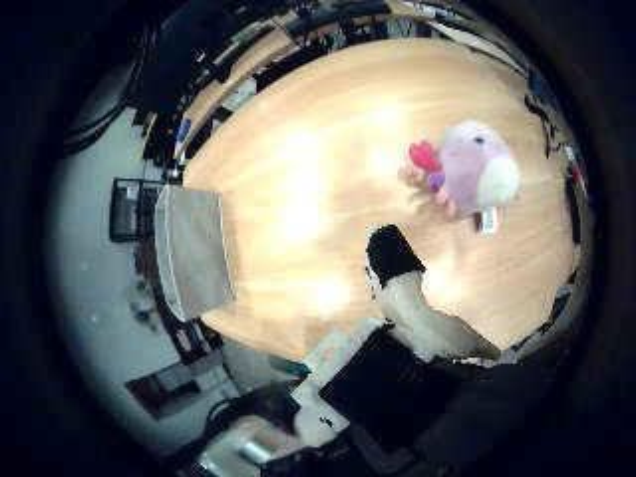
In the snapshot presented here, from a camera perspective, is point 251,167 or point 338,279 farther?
point 251,167

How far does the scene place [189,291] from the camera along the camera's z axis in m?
0.273

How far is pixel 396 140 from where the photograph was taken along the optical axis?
0.198m

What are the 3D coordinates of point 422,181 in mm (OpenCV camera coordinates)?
(158, -77, 186)

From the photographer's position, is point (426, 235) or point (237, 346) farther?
point (237, 346)

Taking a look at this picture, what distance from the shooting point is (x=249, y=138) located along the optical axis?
0.342 m

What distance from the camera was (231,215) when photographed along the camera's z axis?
37.5 cm

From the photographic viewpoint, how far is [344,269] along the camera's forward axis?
0.806 ft

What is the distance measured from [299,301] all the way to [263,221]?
0.610 ft

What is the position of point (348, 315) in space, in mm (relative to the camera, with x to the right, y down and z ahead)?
(60, 144, 245)

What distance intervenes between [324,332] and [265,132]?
47.4 cm

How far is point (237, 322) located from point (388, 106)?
662mm

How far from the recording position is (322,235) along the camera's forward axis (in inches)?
10.26

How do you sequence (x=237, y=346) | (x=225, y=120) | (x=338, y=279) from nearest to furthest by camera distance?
(x=338, y=279) < (x=225, y=120) < (x=237, y=346)

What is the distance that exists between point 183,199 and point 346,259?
0.401m

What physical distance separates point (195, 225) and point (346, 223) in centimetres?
36.1

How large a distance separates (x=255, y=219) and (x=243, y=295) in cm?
21.1

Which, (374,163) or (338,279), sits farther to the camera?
(338,279)

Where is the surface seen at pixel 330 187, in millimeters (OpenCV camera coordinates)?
(27, -79, 250)

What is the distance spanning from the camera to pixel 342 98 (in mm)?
229

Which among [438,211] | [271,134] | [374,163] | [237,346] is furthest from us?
[237,346]

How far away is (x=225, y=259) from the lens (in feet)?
1.258

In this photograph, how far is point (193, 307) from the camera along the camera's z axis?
10.68 inches
